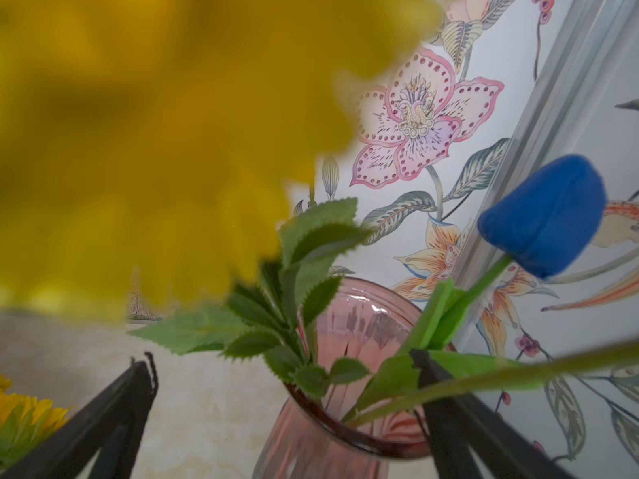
### Is the ruffled yellow flower located at (11,420) closer to the image's right edge than to its left edge? Return JSON.
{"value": "no"}

### Would the ruffled yellow flower located at (11,420) mostly fit inside a crop of the image's left half? Return JSON.
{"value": "yes"}

